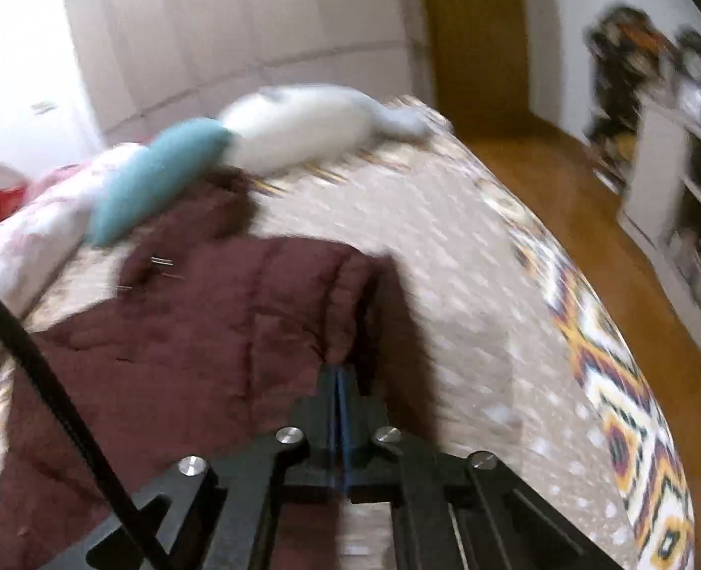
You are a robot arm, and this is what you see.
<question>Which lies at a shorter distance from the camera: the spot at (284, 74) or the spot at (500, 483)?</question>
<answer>spot at (500, 483)</answer>
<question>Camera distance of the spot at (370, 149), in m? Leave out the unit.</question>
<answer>0.6</answer>
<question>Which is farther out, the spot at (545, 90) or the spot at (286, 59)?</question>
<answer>spot at (545, 90)</answer>
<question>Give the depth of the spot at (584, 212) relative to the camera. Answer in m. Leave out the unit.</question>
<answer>1.3</answer>
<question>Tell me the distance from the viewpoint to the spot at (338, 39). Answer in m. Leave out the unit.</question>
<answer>1.4</answer>
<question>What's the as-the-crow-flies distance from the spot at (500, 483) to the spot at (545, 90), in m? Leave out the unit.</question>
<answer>3.1</answer>
